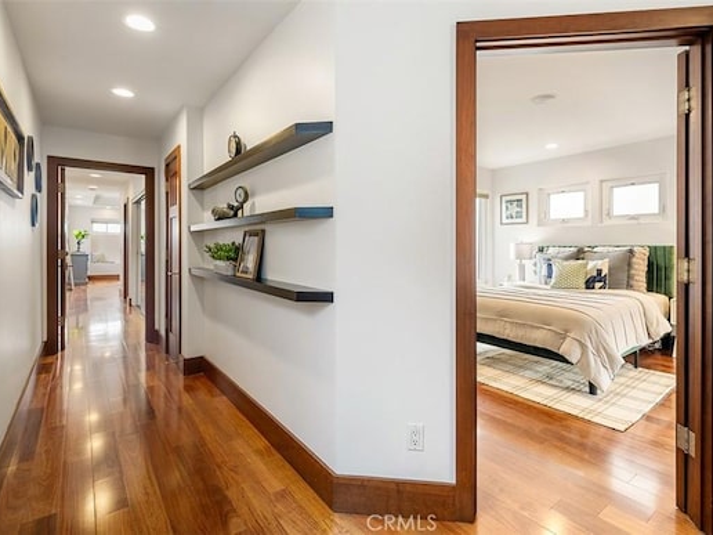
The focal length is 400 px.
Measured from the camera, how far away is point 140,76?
2.97 meters

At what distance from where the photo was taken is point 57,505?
1.79 metres

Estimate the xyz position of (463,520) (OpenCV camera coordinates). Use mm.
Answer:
(437, 1024, 1581)

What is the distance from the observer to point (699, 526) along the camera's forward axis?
148cm

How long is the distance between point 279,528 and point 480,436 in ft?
4.17

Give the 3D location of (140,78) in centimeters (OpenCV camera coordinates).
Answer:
(-156, -137, 300)

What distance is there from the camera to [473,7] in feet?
5.11

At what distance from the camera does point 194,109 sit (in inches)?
141

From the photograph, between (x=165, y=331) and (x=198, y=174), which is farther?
(x=165, y=331)

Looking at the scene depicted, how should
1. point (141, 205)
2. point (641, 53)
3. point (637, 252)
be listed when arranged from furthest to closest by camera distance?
point (141, 205) → point (637, 252) → point (641, 53)

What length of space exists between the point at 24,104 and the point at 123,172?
176 centimetres

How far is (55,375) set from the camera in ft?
11.9

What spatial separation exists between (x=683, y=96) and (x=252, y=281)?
2.22 m

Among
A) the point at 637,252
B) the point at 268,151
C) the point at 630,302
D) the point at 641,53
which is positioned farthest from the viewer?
the point at 637,252

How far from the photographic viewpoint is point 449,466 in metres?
1.61

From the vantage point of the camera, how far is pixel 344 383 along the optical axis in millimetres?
1697

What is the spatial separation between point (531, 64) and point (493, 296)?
199cm

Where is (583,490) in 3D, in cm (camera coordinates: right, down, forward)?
(106, 103, 178)

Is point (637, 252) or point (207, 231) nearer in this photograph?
point (207, 231)

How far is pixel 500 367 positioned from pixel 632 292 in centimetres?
167

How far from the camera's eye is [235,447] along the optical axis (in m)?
2.26

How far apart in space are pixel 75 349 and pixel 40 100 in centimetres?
252
